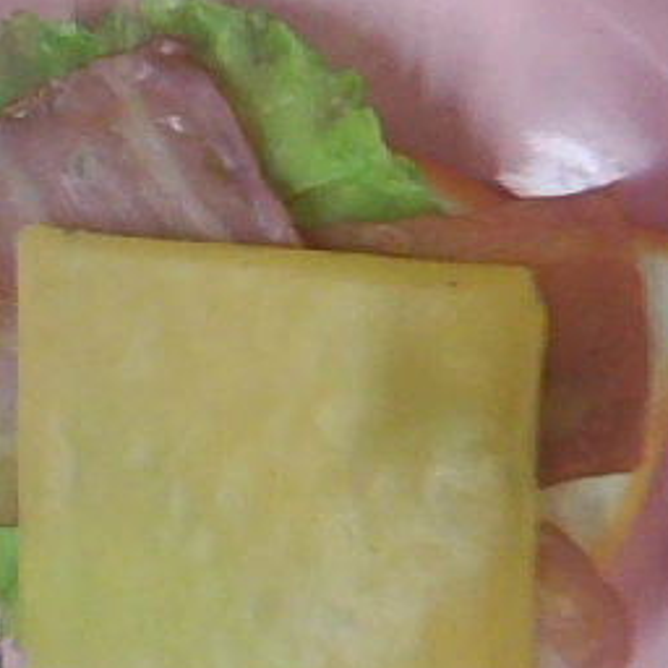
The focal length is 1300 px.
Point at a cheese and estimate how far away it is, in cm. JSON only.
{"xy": [277, 444], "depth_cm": 18.9}
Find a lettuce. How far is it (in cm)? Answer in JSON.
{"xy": [317, 139], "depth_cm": 19.7}
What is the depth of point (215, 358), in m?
0.192
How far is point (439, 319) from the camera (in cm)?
18.2
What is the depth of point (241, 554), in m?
0.194
